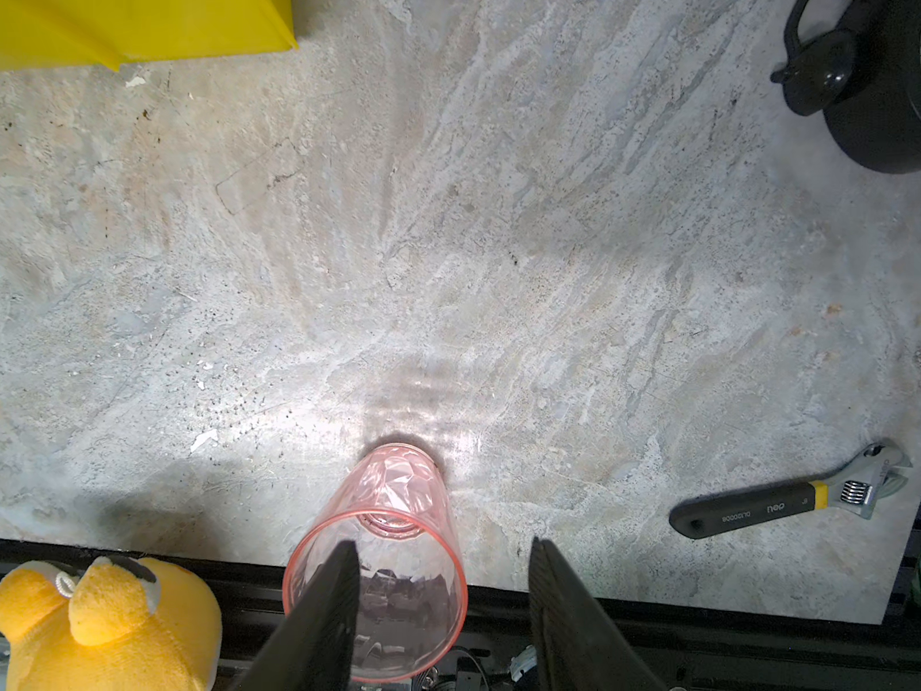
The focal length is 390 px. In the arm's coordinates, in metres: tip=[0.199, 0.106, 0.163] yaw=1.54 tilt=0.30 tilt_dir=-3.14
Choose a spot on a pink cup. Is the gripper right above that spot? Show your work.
Pink cup: pixel (383, 528)
Where the gripper would land: (441, 380)
Offset right in the picture ≈ -0.040 m
Offset up in the picture ≈ -0.095 m
Picture right, in the arm's axes = (cos(yaw), sin(yaw)) = (cos(1.54), sin(1.54)) = (0.031, 1.000)
Picture up, in the arm's axes = (-sin(yaw), cos(yaw)) = (-1.000, 0.031)
Move = offset right × picture right + offset up × picture up = -0.040 × (0.031, 1.000) + (-0.095) × (-1.000, 0.031) = (0.094, -0.043) m
Target = tip + move = (0.199, 0.106) + (0.094, -0.043) = (0.293, 0.063) m
Length of the move = √(0.094² + (-0.043)²) = 0.103 m
Lined up (within 0.02 m)? 0.103 ≥ 0.02, so no
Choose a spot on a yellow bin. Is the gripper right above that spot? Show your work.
Yellow bin: pixel (45, 27)
Where the gripper would land: (441, 380)
Offset right in the picture ≈ -0.178 m
Offset up in the picture ≈ 0.168 m
Picture right, in the arm's axes = (cos(yaw), sin(yaw)) = (cos(1.54), sin(1.54)) = (0.031, 1.000)
Picture up, in the arm's axes = (-sin(yaw), cos(yaw)) = (-1.000, 0.031)
Move = offset right × picture right + offset up × picture up = -0.178 × (0.031, 1.000) + 0.168 × (-1.000, 0.031) = (-0.174, -0.173) m
Target = tip + move = (0.199, 0.106) + (-0.174, -0.173) = (0.025, -0.067) m
Length of the move = √((-0.174)² + (-0.173)²) = 0.245 m
Lined up (within 0.02 m)? 0.245 ≥ 0.02, so no
